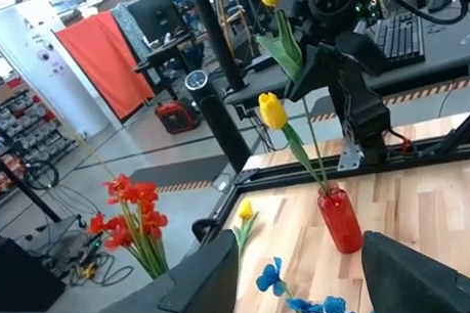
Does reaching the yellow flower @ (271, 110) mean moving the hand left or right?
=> Left.
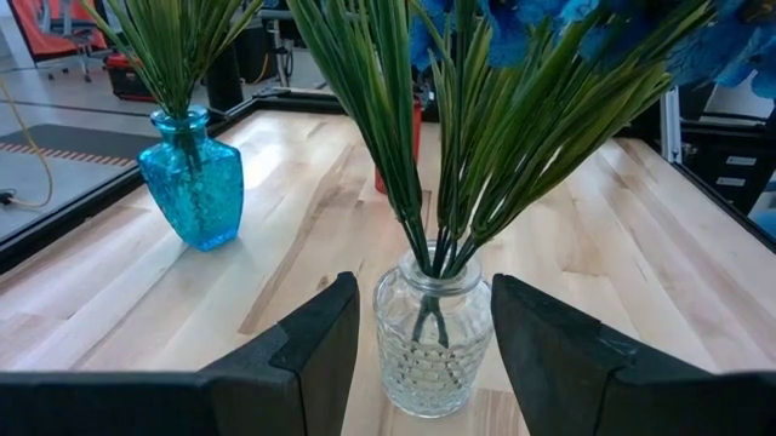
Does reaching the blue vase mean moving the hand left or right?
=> Left.
